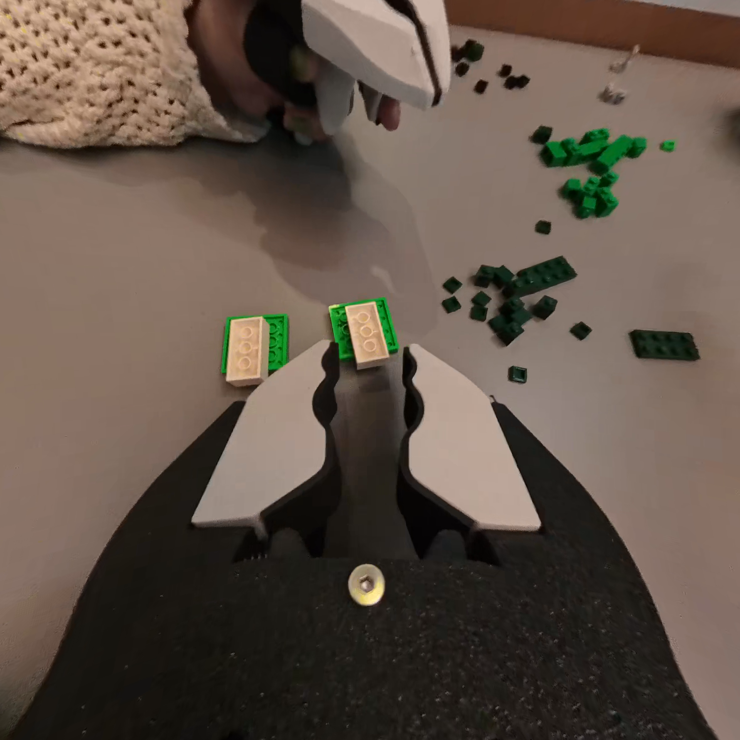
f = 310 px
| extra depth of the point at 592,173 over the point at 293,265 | 1.5 inches |
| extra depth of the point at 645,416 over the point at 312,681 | 4.7 inches |
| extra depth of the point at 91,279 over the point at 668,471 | 1.1 inches |
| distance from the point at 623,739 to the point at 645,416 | 6.6 inches |
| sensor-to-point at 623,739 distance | 1.4 inches |
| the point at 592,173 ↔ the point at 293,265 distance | 8.9 inches |
